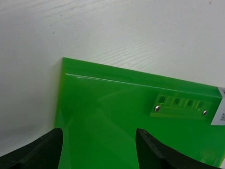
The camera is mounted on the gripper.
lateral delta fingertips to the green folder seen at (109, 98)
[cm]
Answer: right by 0.9 cm
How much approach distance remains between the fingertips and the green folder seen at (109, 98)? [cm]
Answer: 4.2 cm
